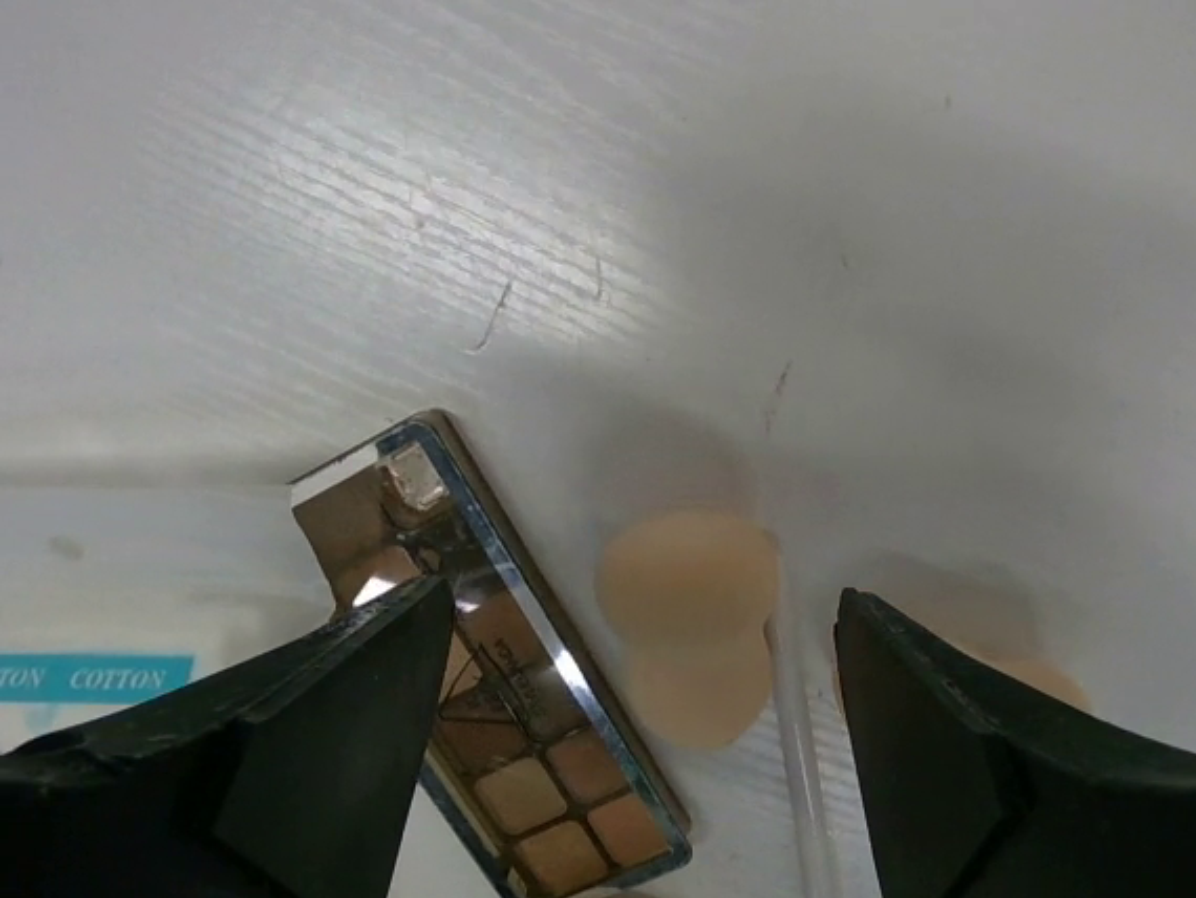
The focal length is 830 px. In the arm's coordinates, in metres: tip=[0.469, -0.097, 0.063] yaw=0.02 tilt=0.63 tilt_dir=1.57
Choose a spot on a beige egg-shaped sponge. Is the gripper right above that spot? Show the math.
Beige egg-shaped sponge: at (682, 632)
Spot straight below the gripper: (640, 566)
Offset right in the picture ≈ 0.009 m
Offset up in the picture ≈ -0.013 m
Picture right, in the arm's axes = (cos(yaw), sin(yaw)) = (cos(0.02), sin(0.02)) = (1.000, 0.020)
Picture up, in the arm's axes = (-sin(yaw), cos(yaw)) = (-0.020, 1.000)
Move = offset right × picture right + offset up × picture up = 0.009 × (1.000, 0.020) + (-0.013) × (-0.020, 1.000) = (0.009, -0.013) m
Target = tip + move = (0.469, -0.097) + (0.009, -0.013) = (0.478, -0.110) m
Length of the move = √(0.009² + (-0.013)²) = 0.016 m
Lined up (within 0.02 m)? 0.016 < 0.02, so yes
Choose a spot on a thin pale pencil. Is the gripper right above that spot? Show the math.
Thin pale pencil: at (798, 779)
Spot straight below the gripper: (640, 566)
Offset right in the picture ≈ 0.040 m
Offset up in the picture ≈ -0.067 m
Picture right, in the arm's axes = (cos(yaw), sin(yaw)) = (cos(0.02), sin(0.02)) = (1.000, 0.020)
Picture up, in the arm's axes = (-sin(yaw), cos(yaw)) = (-0.020, 1.000)
Move = offset right × picture right + offset up × picture up = 0.040 × (1.000, 0.020) + (-0.067) × (-0.020, 1.000) = (0.041, -0.066) m
Target = tip + move = (0.469, -0.097) + (0.041, -0.066) = (0.510, -0.163) m
Length of the move = √(0.041² + (-0.066)²) = 0.078 m
Lined up (within 0.02 m)? 0.078 ≥ 0.02, so no
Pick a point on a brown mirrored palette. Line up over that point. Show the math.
Brown mirrored palette: at (494, 672)
Spot straight below the gripper: (640, 566)
Offset right in the picture ≈ -0.037 m
Offset up in the picture ≈ -0.035 m
Picture right, in the arm's axes = (cos(yaw), sin(yaw)) = (cos(0.02), sin(0.02)) = (1.000, 0.020)
Picture up, in the arm's axes = (-sin(yaw), cos(yaw)) = (-0.020, 1.000)
Move = offset right × picture right + offset up × picture up = -0.037 × (1.000, 0.020) + (-0.035) × (-0.020, 1.000) = (-0.036, -0.036) m
Target = tip + move = (0.469, -0.097) + (-0.036, -0.036) = (0.433, -0.133) m
Length of the move = √((-0.036)² + (-0.036)²) = 0.051 m
Already lined up (within 0.02 m)? 0.051 ≥ 0.02, so no
